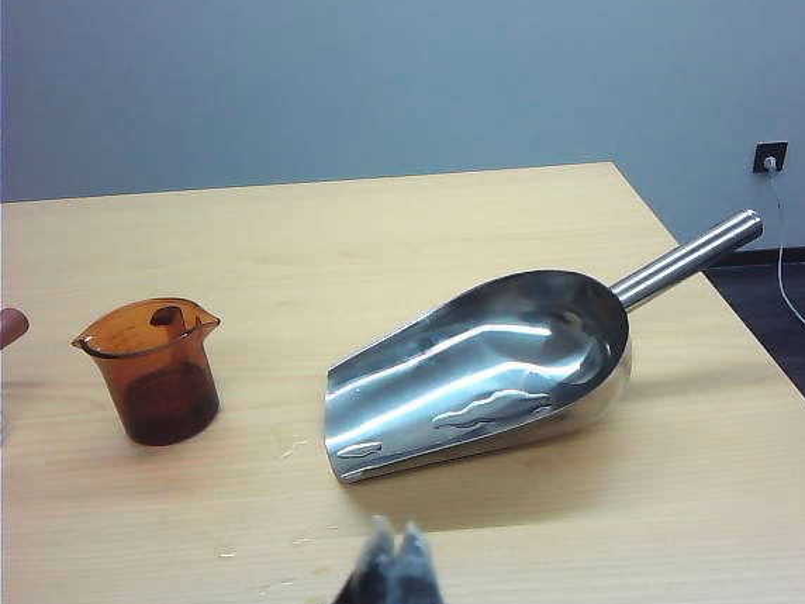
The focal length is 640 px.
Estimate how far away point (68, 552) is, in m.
0.288
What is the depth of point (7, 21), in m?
1.585
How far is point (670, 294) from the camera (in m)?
0.458
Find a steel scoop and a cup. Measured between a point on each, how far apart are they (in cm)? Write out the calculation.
Steel scoop: pixel (486, 366), depth ≈ 35.9 cm
Cup: pixel (149, 369), depth ≈ 32.7 cm
Offset across the image ≈ 17.3 cm
Depth offset = 35.9 - 32.7 = 3.2 cm
Straight-line distance = √(offset across the image² + depth offset²) = √(17.3² + 3.2²) = 17.6 cm
